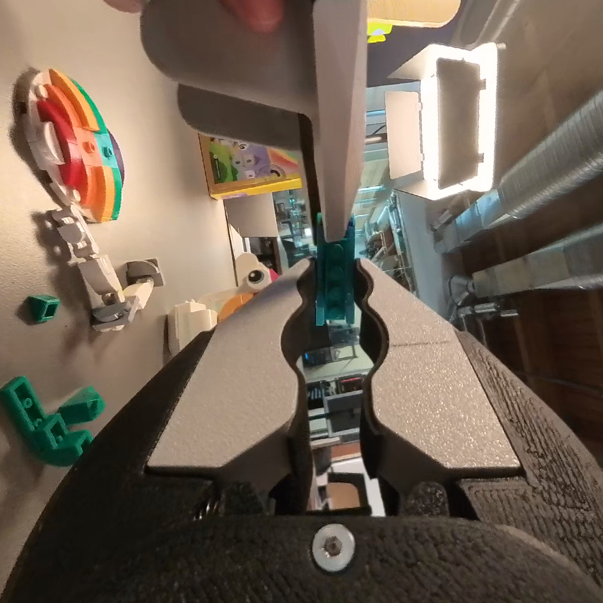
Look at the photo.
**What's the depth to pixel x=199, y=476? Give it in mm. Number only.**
66

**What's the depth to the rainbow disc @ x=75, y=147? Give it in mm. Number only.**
162

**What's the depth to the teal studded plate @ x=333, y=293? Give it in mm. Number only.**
138

